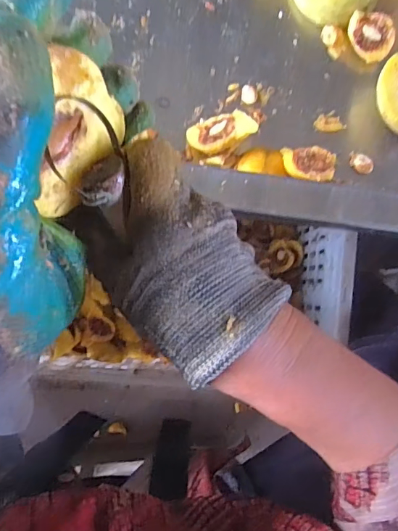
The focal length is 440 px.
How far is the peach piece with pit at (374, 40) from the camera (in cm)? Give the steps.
Edges: (371, 11), (371, 64)
Physical span ≈ 4.0 cm
Apparent span = 64 - 11 = 53 px
Distance = focal length × physical span / apparent span = 440 × 4.0 / 53 = 33.2 cm
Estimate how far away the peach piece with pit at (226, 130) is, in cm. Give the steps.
Edges: (188, 146), (256, 121)
Physical span ≈ 5.3 cm
Apparent span = √((256 - 188)² + (146 - 121)²) = 72 px
Distance = focal length × physical span / apparent span = 440 × 5.3 / 72 = 32.4 cm
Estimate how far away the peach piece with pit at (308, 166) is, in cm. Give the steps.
Edges: (283, 164), (336, 164)
Physical span ≈ 4.0 cm
Apparent span = 336 - 283 = 53 px
Distance = focal length × physical span / apparent span = 440 × 4.0 / 53 = 33.2 cm
